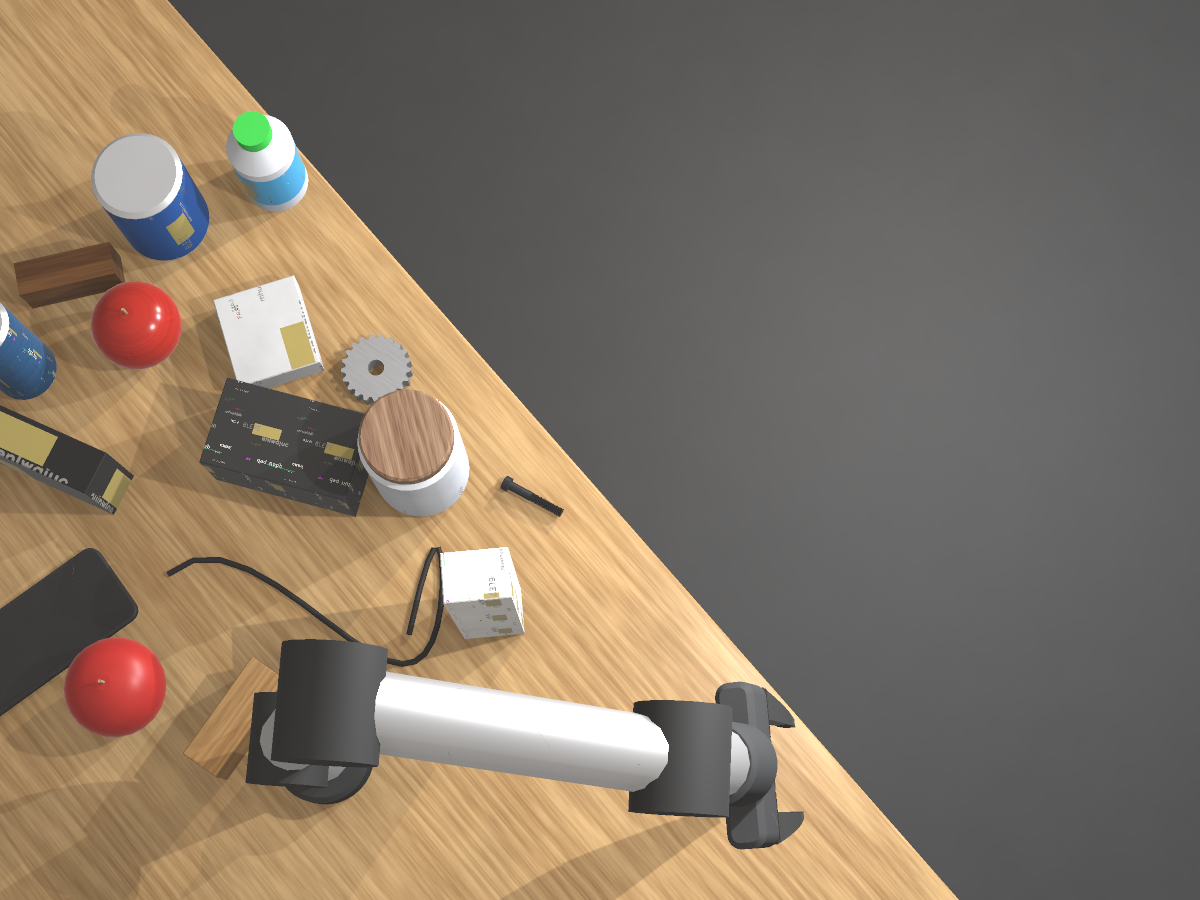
Need depth of the jar at pixel (413, 452) from the camera. (in m)
Close to 1.39 metres.
is the box at pixel (482, 592) more distant from the lens than the point at (643, 726)
yep
which of the point at (876, 311) and the bolt at pixel (530, 496) does the camera see from farther away
It would be the point at (876, 311).
What's the as-the-crow-flies distance from the bolt at pixel (530, 496) to the box at pixel (482, 592) in m?
About 0.22 metres apart.
please estimate depth for the point at (1000, 885)
(in m)
It's 2.15 metres away.
Depth reading at the point at (1198, 217) in m?
About 2.34 metres.
Estimate the true distance between the jar at pixel (413, 452) and the point at (1198, 217). (in m)
Straight line: 1.35 metres.
please estimate depth for the point at (152, 255)
(in m)
The camera is 1.55 metres from the point at (152, 255).
